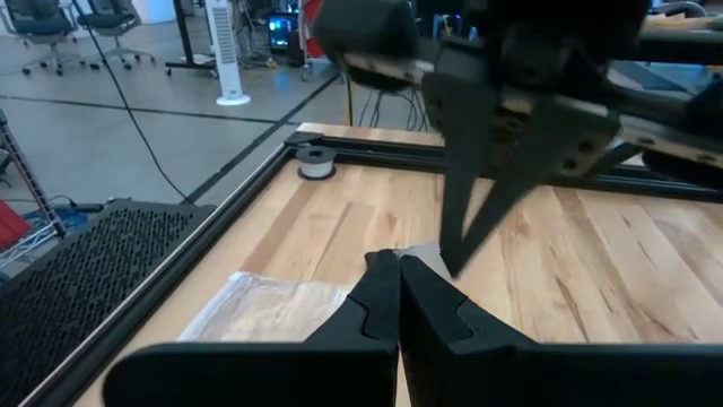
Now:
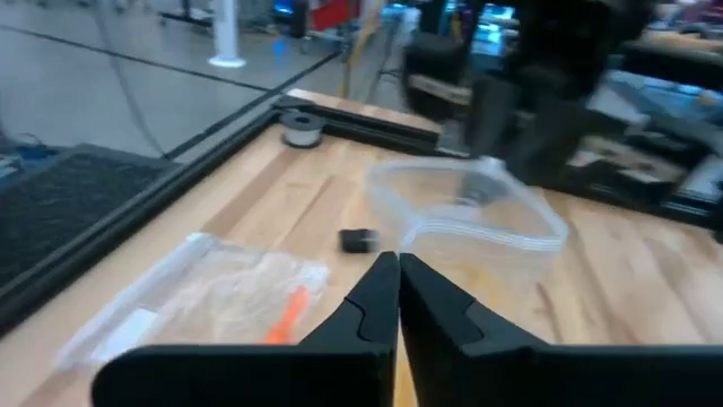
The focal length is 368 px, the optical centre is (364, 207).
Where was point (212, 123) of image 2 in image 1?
[227, 161]
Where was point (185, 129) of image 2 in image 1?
[202, 170]
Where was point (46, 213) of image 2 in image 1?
[95, 269]
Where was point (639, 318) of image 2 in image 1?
[661, 301]
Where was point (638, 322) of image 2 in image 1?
[660, 306]
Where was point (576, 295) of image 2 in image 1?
[596, 287]
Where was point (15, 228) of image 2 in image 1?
[71, 287]
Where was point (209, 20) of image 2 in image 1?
[211, 63]
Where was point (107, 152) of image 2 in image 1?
[140, 205]
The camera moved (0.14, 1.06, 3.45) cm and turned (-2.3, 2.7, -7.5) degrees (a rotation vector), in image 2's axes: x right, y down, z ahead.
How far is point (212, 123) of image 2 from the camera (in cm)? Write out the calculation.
In image 1: (227, 161)
Lens distortion: small
With the camera's turn undone = (227, 161) rotated by (2.3, -2.7, 7.5) degrees = (214, 126)
Shift in y = 126 - 123 = 3 px, too small to triangulate
Depth by eye ≈ 231.7 cm
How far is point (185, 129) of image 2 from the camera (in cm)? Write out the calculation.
In image 1: (202, 170)
Lens distortion: small
With the camera's turn undone = (202, 170) rotated by (2.3, -2.7, 7.5) degrees = (187, 131)
Shift in x = 187 - 185 = 2 px, too small to triangulate
Depth by eye ≈ 220.6 cm
